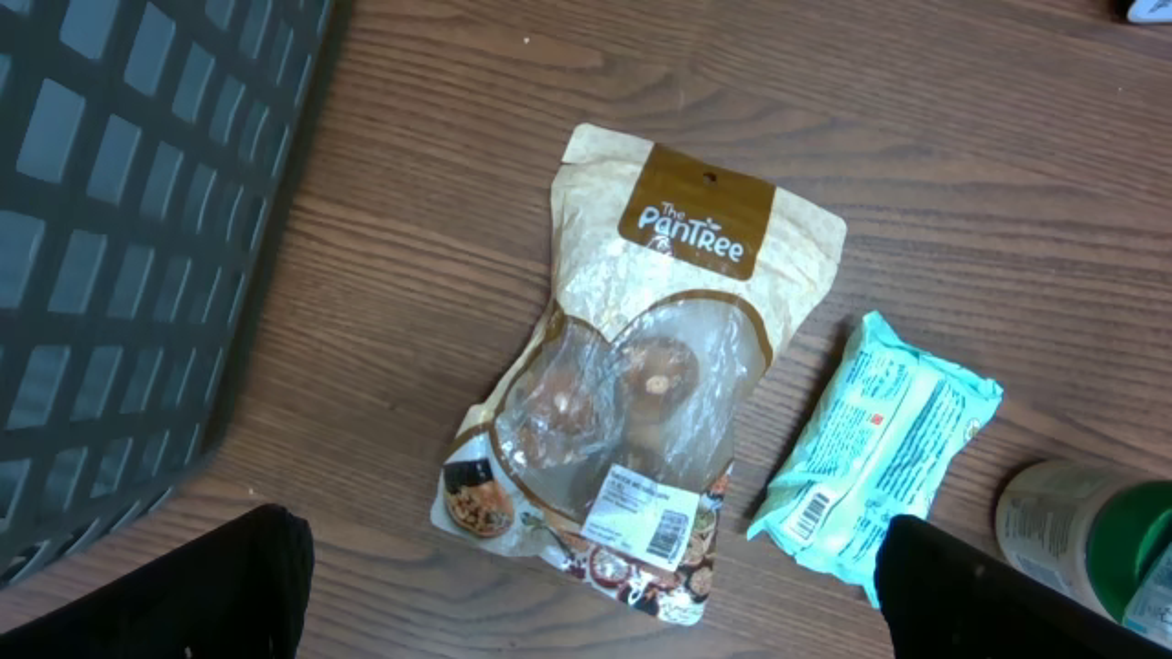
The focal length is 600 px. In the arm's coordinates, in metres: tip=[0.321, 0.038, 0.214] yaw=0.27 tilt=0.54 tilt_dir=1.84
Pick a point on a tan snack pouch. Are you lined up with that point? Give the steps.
Tan snack pouch: at (583, 478)
Going straight down, the gripper lands at: (586, 434)
Gap right in the image ~ -0.001 m
Gap up in the image ~ -0.022 m
Image right, in the arm's axes = (cos(yaw), sin(yaw)) = (cos(0.27), sin(0.27)) = (0.964, 0.267)
Image up, in the arm's axes = (-sin(yaw), cos(yaw)) = (-0.267, 0.964)
Move = gap right * image right + gap up * image up = -0.001 * (0.964, 0.267) + (-0.022) * (-0.267, 0.964) = (0.005, -0.021) m
Goal = tip + move = (0.321, 0.038) + (0.005, -0.021) = (0.326, 0.017) m
Length of the move = sqrt(0.005**2 + (-0.021)**2) = 0.022 m
Lined up (within 0.02 m)? 0.022 >= 0.02, so no
